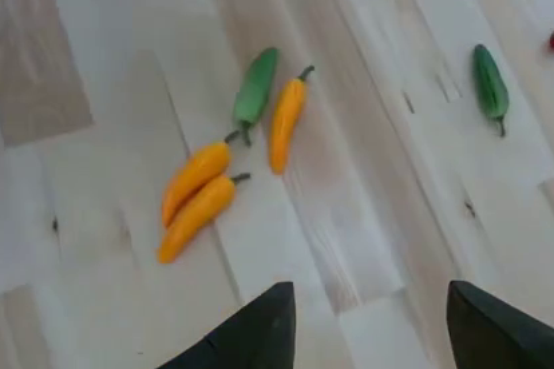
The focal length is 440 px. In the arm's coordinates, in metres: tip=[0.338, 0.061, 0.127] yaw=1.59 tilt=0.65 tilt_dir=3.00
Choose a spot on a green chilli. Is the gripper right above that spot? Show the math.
Green chilli: pixel (254, 84)
Going straight down, the gripper lands at: (321, 328)
Gap right in the picture ≈ -0.041 m
Gap up in the picture ≈ 0.135 m
Picture right, in the arm's axes = (cos(yaw), sin(yaw)) = (cos(1.59), sin(1.59)) = (-0.019, 1.000)
Picture up, in the arm's axes = (-sin(yaw), cos(yaw)) = (-1.000, -0.019)
Move = gap right · picture right + gap up · picture up = -0.041 · (-0.019, 1.000) + 0.135 · (-1.000, -0.019) = (-0.134, -0.044) m
Target = tip + move = (0.338, 0.061) + (-0.134, -0.044) = (0.204, 0.017) m
Distance to move = √((-0.134)² + (-0.044)²) = 0.141 m
Lined up (within 0.02 m)? 0.141 ≥ 0.02, so no
